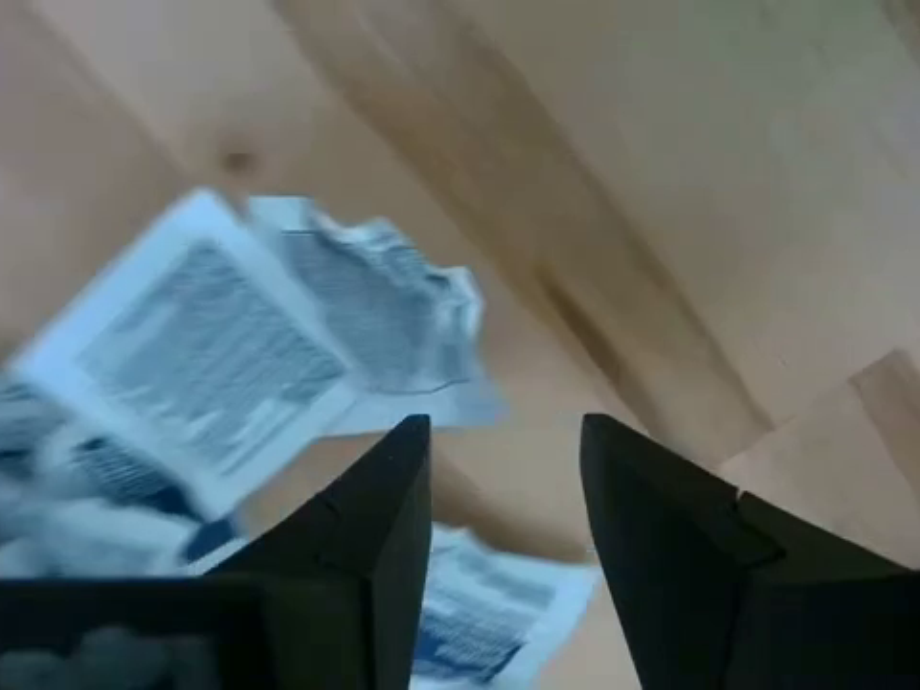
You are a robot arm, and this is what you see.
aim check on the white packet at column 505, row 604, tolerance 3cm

No

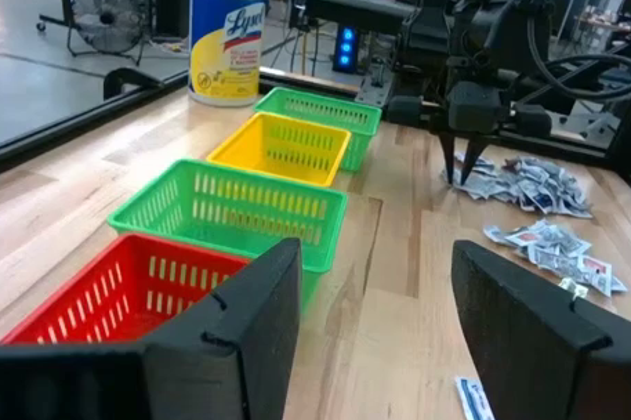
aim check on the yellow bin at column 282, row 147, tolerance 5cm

No

